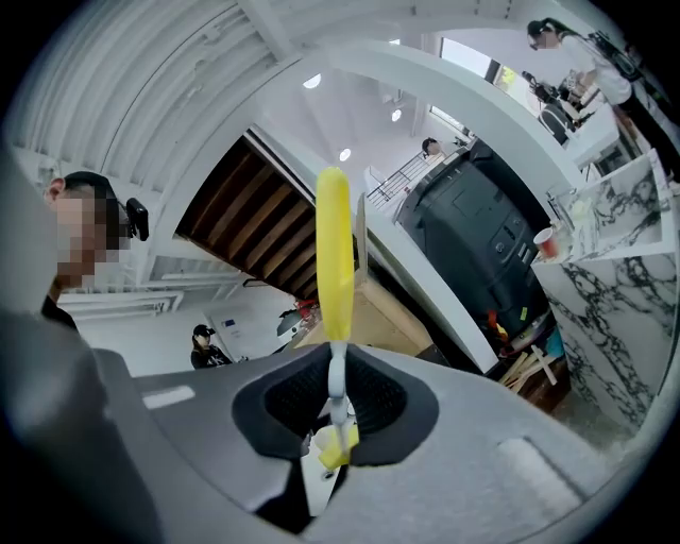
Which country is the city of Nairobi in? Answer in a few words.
It is in Kenya.
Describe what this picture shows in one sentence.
A fisheye view from a gripper holding a long yellow object in a white indoor space, with several people around and a marble-patterned counter on the right.
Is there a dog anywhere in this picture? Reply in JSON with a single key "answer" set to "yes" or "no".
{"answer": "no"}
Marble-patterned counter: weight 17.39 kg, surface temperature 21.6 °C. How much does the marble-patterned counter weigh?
The marble-patterned counter weighs 17.39 kg.
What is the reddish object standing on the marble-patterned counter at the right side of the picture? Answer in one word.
Cup
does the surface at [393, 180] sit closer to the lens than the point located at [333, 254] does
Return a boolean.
False
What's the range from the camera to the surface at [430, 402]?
About 4.4 cm from the camera.
